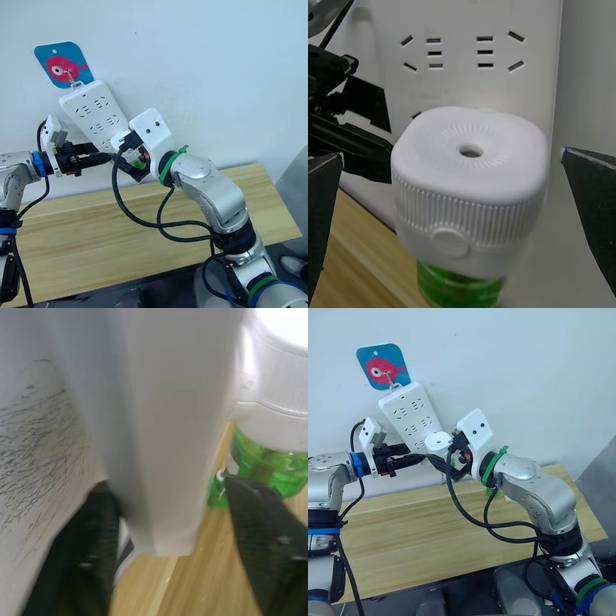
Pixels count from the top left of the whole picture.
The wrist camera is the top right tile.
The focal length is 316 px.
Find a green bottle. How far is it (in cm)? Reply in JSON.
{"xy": [459, 295], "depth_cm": 12.5}
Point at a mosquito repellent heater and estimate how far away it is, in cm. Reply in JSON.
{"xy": [469, 177], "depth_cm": 10.1}
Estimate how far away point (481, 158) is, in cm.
11.2
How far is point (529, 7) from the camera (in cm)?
13.1
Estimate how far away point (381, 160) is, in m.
0.159
